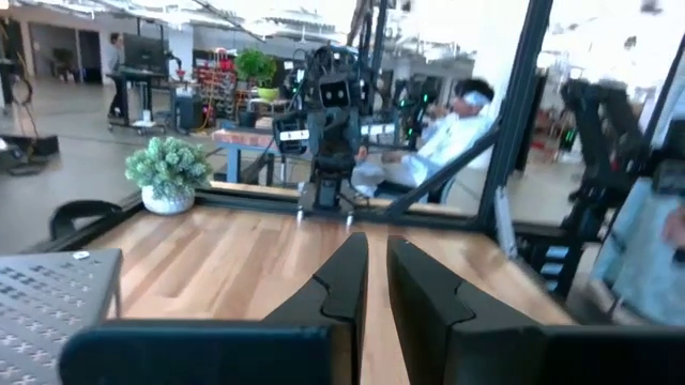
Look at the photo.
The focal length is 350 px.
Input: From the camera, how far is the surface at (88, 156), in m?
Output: 4.027 meters
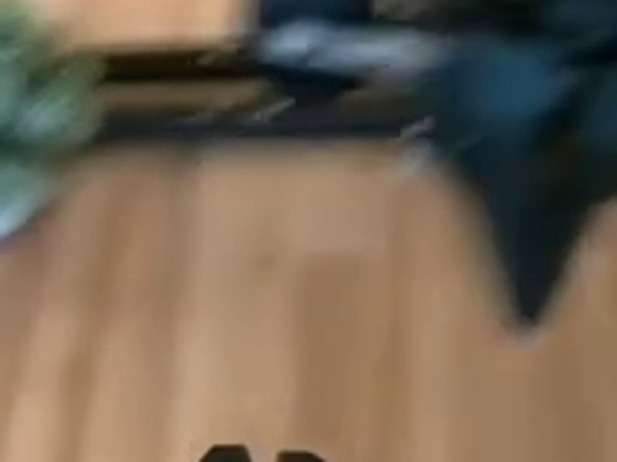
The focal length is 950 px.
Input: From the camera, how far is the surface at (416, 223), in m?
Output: 0.558 meters
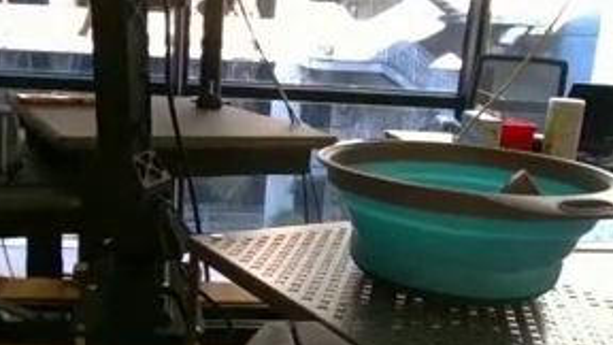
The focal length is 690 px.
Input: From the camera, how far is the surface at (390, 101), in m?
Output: 3.554 meters
